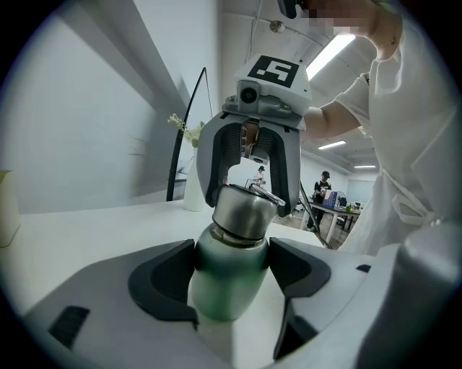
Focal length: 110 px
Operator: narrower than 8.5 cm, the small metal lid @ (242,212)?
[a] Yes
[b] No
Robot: [a] Yes
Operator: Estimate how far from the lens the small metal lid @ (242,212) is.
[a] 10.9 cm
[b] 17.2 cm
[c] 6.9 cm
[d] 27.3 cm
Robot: [c] 6.9 cm
